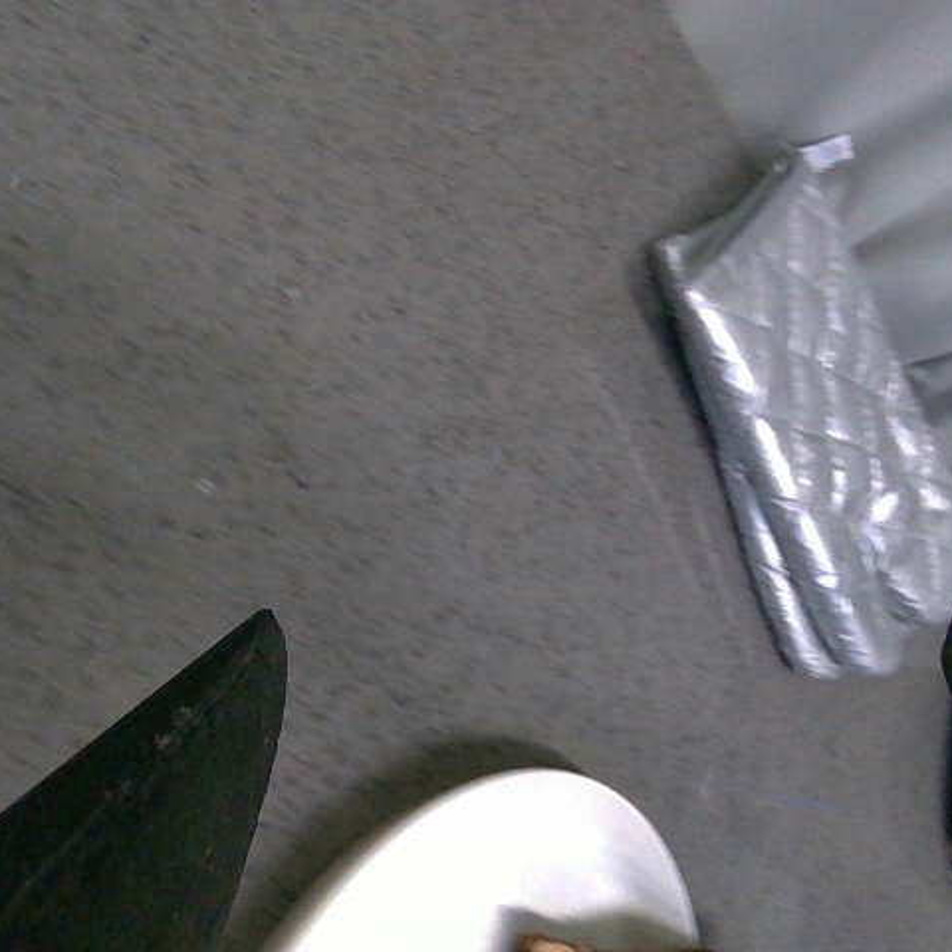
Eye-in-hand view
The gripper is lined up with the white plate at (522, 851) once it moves 1 centimeter to the left and 15 centimeters down.
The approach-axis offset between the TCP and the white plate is 7 centimeters.
